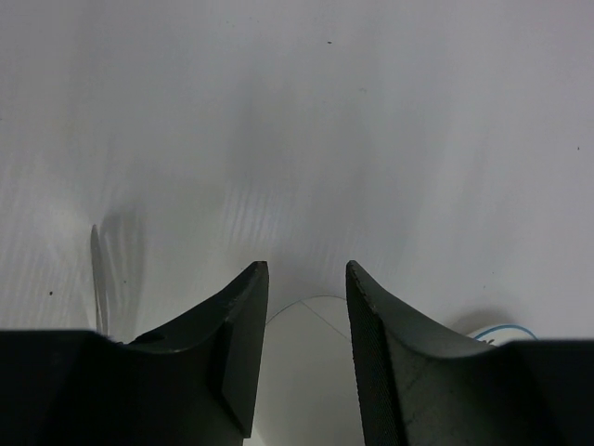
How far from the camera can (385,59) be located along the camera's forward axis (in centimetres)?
23.4

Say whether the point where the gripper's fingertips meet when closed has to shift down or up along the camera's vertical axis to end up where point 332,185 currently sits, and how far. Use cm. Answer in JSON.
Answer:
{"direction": "up", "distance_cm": 4.4}

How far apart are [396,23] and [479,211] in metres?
0.166

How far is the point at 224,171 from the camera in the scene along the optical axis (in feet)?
0.655

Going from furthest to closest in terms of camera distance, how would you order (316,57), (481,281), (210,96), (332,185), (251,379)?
(481,281)
(332,185)
(316,57)
(210,96)
(251,379)

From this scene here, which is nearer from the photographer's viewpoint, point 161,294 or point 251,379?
point 251,379

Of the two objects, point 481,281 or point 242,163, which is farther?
point 481,281

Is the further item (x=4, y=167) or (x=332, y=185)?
(x=332, y=185)

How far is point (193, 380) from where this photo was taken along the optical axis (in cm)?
5.6

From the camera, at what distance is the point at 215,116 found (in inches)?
7.55

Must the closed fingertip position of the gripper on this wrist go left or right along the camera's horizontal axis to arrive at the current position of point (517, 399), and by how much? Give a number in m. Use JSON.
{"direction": "right", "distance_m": 0.019}

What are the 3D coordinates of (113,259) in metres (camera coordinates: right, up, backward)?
(-0.095, -0.018, -0.182)

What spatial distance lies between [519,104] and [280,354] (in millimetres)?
280

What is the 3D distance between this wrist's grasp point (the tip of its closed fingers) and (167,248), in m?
0.085

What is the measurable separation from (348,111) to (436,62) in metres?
0.082

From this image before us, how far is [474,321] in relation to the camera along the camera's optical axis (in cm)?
33.4

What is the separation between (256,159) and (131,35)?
0.084 metres

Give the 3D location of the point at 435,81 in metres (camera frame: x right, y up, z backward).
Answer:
(0.095, 0.101, -0.256)

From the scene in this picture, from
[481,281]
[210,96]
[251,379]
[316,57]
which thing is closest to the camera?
[251,379]

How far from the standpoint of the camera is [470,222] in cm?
30.4

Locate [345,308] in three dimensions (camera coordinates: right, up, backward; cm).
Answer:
(3.1, -6.0, -25.6)

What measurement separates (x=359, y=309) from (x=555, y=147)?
0.337 metres

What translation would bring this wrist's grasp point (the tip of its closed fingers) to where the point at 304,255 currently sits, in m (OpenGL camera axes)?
(0.001, -0.002, -0.085)

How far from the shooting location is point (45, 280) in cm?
17.0

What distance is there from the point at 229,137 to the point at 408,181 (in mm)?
135

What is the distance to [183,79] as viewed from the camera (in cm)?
18.1

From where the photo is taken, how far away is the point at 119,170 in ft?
0.577
